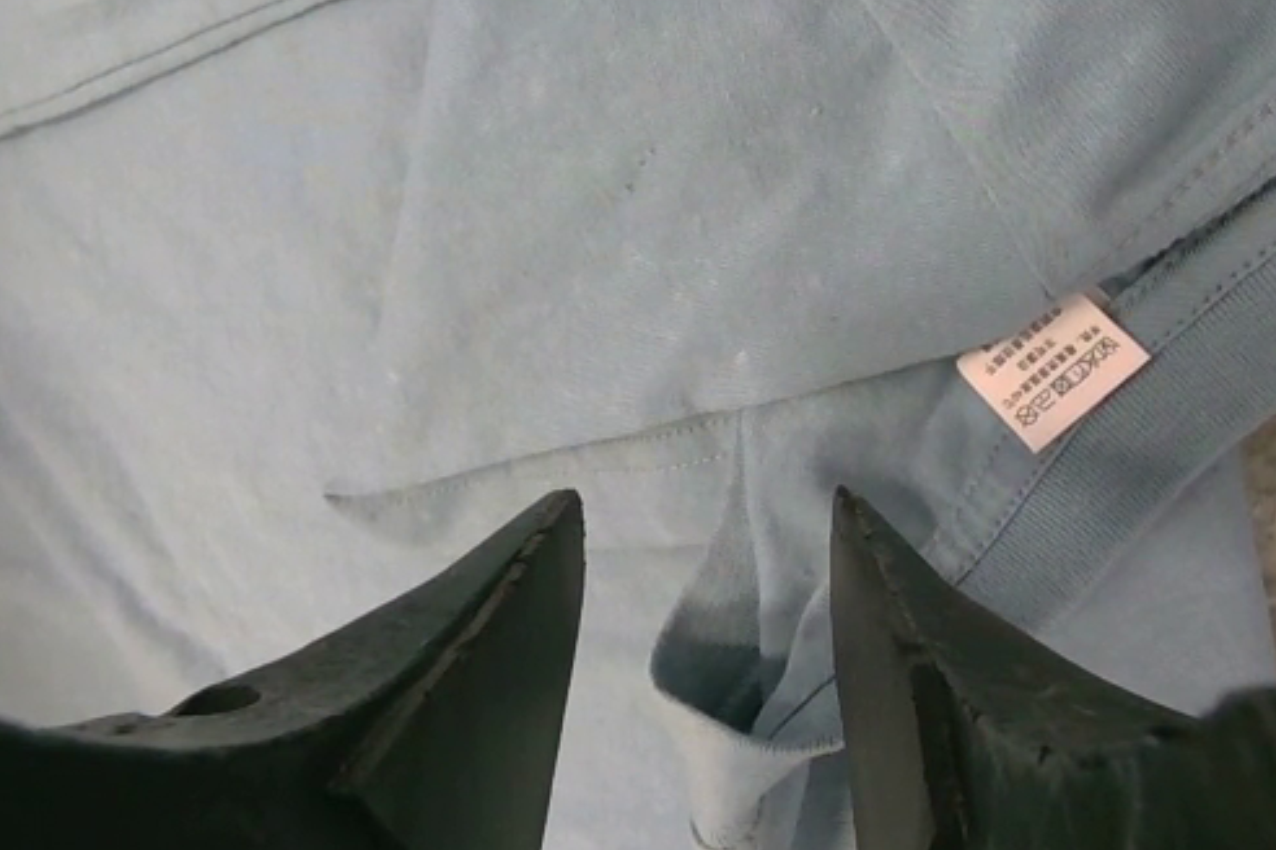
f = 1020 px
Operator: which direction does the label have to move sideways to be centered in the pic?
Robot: left
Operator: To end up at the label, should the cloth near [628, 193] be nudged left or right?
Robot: right
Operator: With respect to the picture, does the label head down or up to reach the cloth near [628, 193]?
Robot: up
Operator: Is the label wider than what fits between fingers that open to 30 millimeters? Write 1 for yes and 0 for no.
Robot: 0
